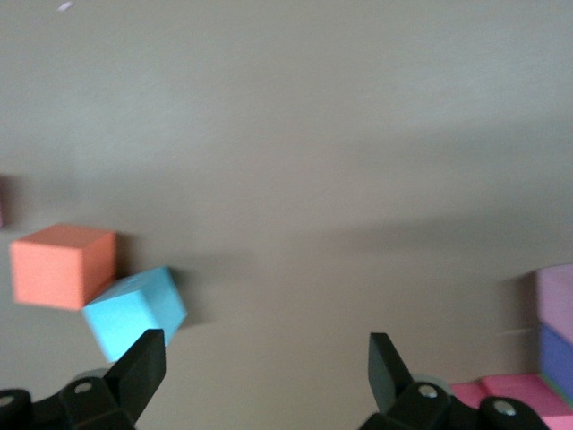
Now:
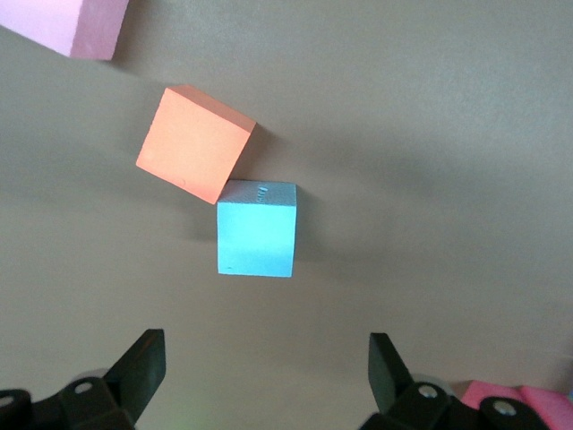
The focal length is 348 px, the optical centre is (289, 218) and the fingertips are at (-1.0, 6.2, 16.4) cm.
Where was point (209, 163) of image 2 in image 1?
[62, 281]
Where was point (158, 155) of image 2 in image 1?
[28, 288]
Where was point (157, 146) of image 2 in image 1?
[24, 282]
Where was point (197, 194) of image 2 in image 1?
[64, 308]
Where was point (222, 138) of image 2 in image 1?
[62, 260]
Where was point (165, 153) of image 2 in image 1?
[31, 285]
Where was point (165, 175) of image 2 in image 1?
[37, 302]
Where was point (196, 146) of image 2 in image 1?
[48, 272]
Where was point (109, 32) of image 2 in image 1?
out of view
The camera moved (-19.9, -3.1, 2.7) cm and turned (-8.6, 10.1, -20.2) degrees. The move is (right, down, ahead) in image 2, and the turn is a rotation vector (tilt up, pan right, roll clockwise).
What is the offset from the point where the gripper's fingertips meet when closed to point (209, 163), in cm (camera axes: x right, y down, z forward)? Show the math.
Match in image 1: (62, 281)
Lens distortion: small
Without the rotation = (62, 281) rotated by (8.6, -10.1, 20.2) degrees = (-37, 128)
Parallax in x = -37 - 209 = -246 px
Pixels from centre = -37 - 289 = -326 px
Depth = (focal length · move right - pixels from centre · move ahead) / parallax = (348 · (-19.9) - (-326) · 2.7) / (-246) = (-6925.2 - (-880.2)) / (-246) = -6045 / (-246) = 24.6 cm
Right of the camera = (x - centre x) · depth / focal length = (209 - 289) · 24.6 / 348 = -5.7 cm
Down from the camera = (y - centre y) · depth / focal length = (163 - 218) · 24.6 / 348 = -3.9 cm
From the fingertips = (right, down, depth) - fingertips = (-5.7, -3.9, 24.6) - (-1.0, 6.2, 16.4) = (-4.7, -10.1, 8.2) cm
Between the fingers? no
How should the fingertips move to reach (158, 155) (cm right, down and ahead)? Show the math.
Match in image 1: (28, 288)
Lens distortion: small
Without the rotation = (28, 288) rotated by (8.6, -10.1, 20.2) degrees = (-84, 121)
Parallax in x = -84 - 158 = -242 px
Pixels from centre = -84 - 289 = -373 px
Depth = (focal length · move right - pixels from centre · move ahead) / parallax = (348 · (-19.9) - (-373) · 2.7) / (-242) = (-6925.2 - (-1007.1)) / (-242) = -5918.1 / (-242) = 24.5 cm
Right of the camera = (x - centre x) · depth / focal length = (158 - 289) · 24.5 / 348 = -9.2 cm
Down from the camera = (y - centre y) · depth / focal length = (155 - 218) · 24.5 / 348 = -4.4 cm
From the fingertips = (right, down, depth) - fingertips = (-9.2, -4.4, 24.5) - (-1.0, 6.2, 16.4) = (-8.2, -10.6, 8.1) cm
Between the fingers? no
